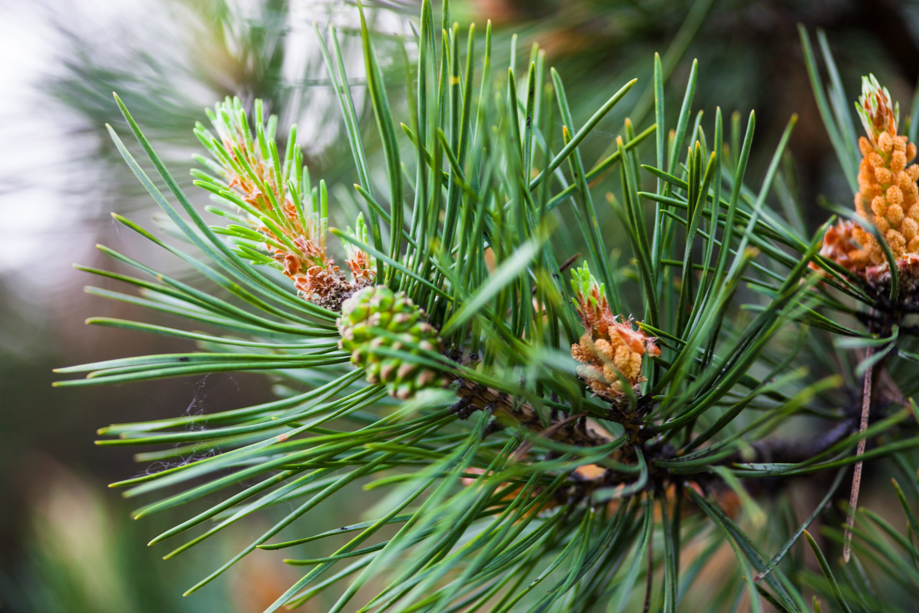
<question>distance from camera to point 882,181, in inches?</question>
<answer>6 inches or so.</answer>
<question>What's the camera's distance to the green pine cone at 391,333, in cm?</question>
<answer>I'd say 13 centimeters.</answer>
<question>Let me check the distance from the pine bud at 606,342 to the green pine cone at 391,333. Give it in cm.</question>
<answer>They're about 5 centimeters apart.</answer>
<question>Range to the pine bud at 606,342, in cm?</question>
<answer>The depth is 14 centimeters.</answer>
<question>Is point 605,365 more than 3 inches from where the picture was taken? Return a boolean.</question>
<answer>true</answer>
